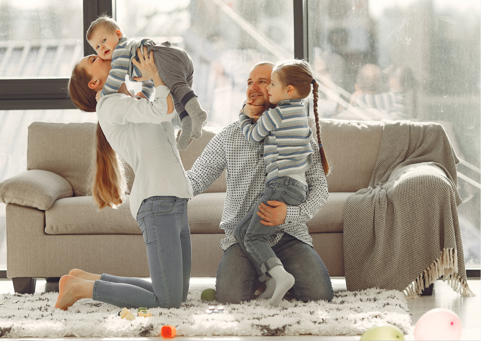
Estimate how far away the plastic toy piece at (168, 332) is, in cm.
438.9
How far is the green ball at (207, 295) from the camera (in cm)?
499.4
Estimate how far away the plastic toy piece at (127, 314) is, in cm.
456.9
